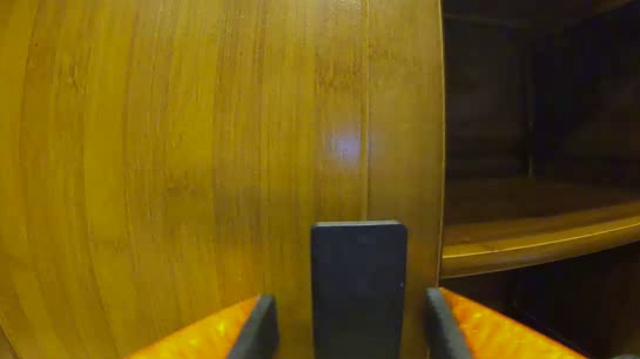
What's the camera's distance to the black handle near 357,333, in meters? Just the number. 0.127
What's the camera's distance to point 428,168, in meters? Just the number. 0.147
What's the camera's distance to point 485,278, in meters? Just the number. 0.550
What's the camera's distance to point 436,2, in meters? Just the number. 0.136
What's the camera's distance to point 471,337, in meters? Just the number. 0.102
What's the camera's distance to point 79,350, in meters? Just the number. 0.155
